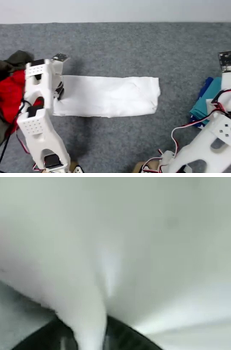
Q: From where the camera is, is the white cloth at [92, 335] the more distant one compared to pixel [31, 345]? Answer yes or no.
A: Yes
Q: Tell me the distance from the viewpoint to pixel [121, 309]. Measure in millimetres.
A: As far as I can tell, pixel [121, 309] is 169 millimetres from the camera.
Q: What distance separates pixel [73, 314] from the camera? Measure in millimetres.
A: From the lens, pixel [73, 314] is about 162 millimetres away.
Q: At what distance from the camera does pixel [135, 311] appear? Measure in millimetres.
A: Relative to the camera, pixel [135, 311] sits at a depth of 171 millimetres.
